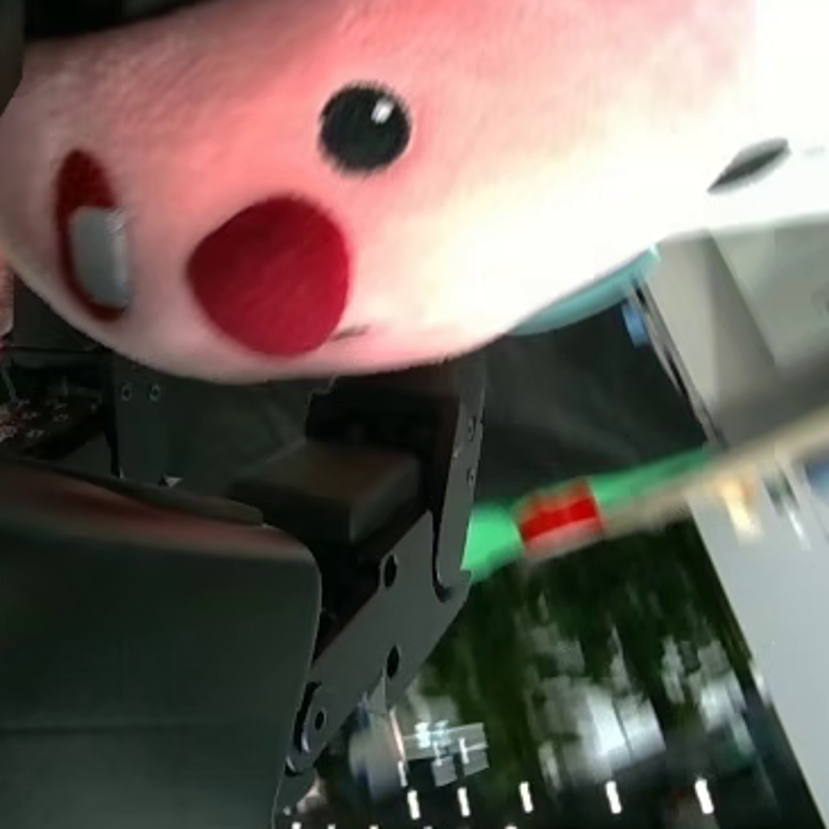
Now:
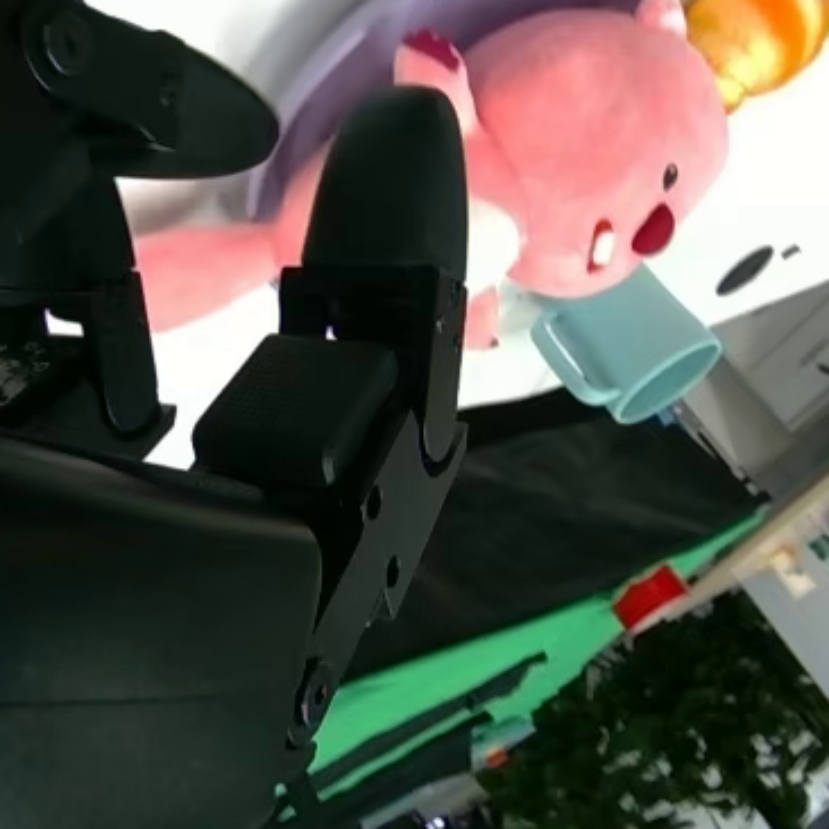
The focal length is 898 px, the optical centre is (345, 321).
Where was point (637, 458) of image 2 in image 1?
[588, 372]
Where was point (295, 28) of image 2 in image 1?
out of view
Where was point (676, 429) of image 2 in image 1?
[646, 348]
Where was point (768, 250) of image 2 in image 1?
[784, 144]
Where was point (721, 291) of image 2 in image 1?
[707, 188]
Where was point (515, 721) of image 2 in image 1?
hidden
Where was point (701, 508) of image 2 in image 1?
[639, 433]
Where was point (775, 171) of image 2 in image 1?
[812, 30]
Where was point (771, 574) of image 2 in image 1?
[719, 502]
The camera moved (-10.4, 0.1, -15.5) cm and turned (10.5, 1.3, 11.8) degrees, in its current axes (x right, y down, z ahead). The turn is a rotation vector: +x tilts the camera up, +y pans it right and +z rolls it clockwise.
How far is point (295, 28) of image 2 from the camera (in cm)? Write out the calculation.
Match in image 1: out of view, so can't triangulate
Depth by eye ≈ 33.1 cm
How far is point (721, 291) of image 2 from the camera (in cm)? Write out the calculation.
Match in image 1: (707, 188)
Lens distortion: small
Corrected for the turn = (707, 188) rotated by (-10.5, -1.3, -11.8) degrees = (660, 286)
Shift in x = 660 - 721 = -61 px
Pixels from centre = 660 - 345 = 315 px
Depth = (focal length * move right - pixels from centre * move ahead) / shift = (898 * (-10.4) - 315 * (-15.5)) / (-61) = (-9339.2 - (-4882.5)) / (-61) = -4456.7 / (-61) = 73.1 cm
